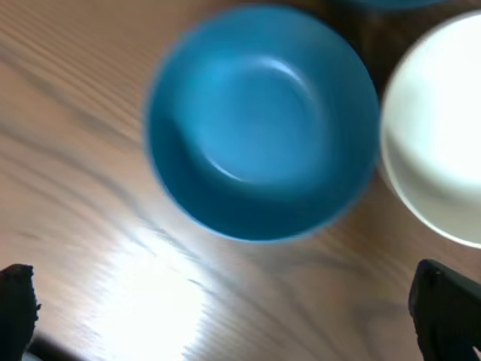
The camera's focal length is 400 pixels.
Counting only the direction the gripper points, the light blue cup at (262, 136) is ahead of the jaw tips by 0.23 meters.
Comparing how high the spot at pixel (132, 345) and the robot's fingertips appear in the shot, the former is lower.
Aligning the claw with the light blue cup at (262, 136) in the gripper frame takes 0.04 meters right and 0.07 meters down.
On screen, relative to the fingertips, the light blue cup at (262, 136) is higher.
